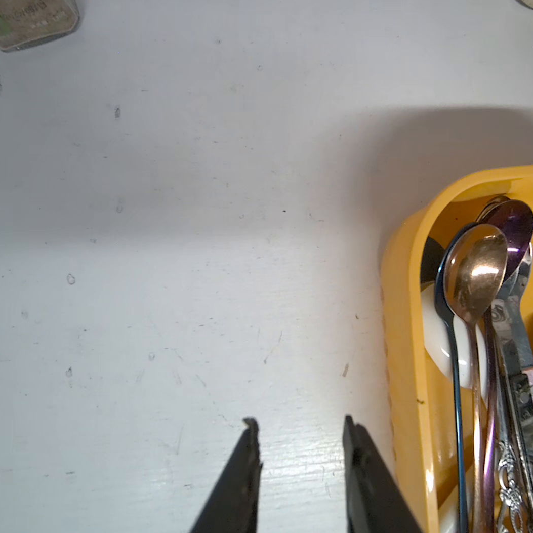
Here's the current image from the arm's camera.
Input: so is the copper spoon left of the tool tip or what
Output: No
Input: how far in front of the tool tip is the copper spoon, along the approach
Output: 4.1 inches
